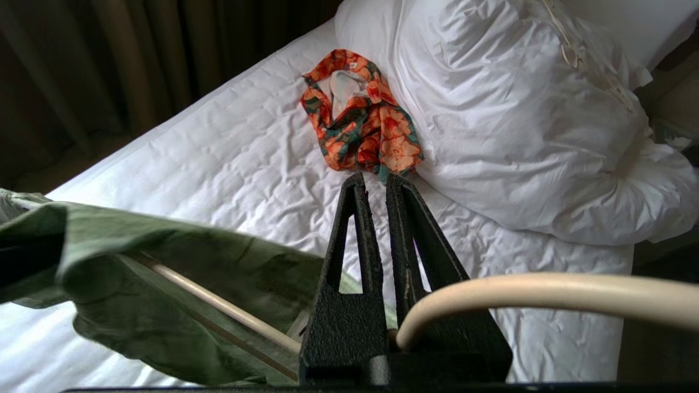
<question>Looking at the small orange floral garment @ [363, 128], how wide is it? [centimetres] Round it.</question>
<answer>22</answer>
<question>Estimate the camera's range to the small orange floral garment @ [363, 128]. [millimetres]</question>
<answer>838</answer>
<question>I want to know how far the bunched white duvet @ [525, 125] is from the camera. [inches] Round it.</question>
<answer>30</answer>
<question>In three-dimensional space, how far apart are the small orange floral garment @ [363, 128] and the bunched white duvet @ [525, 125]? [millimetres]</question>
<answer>357</answer>
